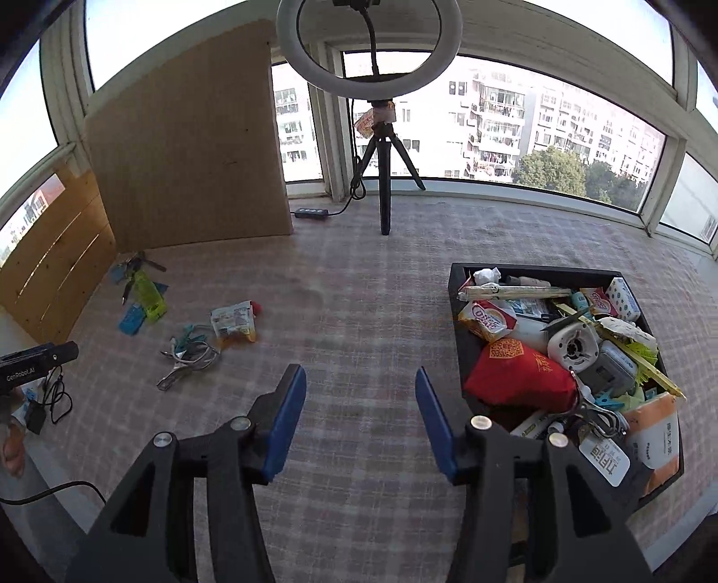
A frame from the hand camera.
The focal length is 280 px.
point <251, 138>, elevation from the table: 0.182 m
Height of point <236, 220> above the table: 0.039 m
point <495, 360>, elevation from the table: 0.058 m
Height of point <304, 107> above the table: 0.197 m
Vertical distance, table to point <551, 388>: 0.076 m
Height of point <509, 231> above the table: 0.000 m
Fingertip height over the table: 0.163 m
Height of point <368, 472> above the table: 0.000 m
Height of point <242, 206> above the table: 0.065 m
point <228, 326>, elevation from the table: 0.021 m
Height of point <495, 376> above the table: 0.060 m
